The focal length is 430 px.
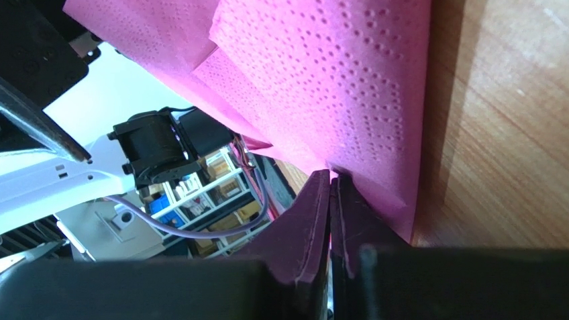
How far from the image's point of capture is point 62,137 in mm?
165

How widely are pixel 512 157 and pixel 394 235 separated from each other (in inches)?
1.42

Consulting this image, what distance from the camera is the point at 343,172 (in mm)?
122

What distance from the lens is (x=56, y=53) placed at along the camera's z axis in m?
0.213

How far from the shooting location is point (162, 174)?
1.809 ft

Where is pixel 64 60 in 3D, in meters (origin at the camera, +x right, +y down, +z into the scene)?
(-0.105, -0.048, 0.216)

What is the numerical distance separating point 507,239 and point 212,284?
0.193 ft

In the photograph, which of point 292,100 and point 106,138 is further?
point 106,138

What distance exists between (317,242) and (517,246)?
0.124 feet

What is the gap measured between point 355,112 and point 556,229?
4.1 centimetres

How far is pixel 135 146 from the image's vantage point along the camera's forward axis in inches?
21.34

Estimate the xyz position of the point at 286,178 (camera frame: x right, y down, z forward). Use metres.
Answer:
(0.003, 0.017, 0.414)

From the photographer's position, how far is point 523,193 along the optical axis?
0.061 metres

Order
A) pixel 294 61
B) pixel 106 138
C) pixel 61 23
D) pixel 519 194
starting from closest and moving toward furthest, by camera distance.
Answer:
pixel 519 194, pixel 294 61, pixel 61 23, pixel 106 138

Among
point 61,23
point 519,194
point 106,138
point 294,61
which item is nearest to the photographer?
point 519,194

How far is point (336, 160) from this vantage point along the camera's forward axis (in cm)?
11.4

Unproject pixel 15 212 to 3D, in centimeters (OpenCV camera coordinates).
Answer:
(-28.3, 5.5, 49.3)

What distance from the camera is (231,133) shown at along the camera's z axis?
58.5cm

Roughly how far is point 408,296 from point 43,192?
0.542m

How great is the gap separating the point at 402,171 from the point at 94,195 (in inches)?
20.02

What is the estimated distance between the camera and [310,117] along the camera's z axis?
102 millimetres

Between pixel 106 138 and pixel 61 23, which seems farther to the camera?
pixel 106 138

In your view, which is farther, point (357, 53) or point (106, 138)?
point (106, 138)
